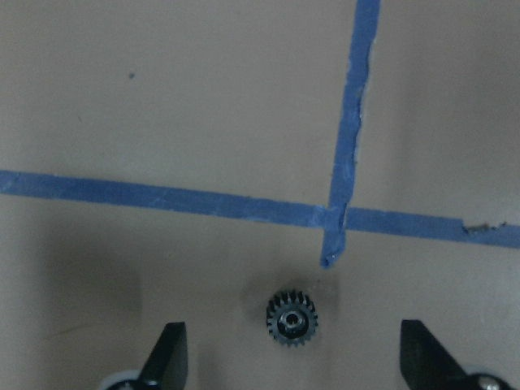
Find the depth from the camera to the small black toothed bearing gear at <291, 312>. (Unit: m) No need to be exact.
about 0.16 metres
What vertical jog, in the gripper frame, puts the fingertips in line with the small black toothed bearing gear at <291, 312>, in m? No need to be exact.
0.01 metres up
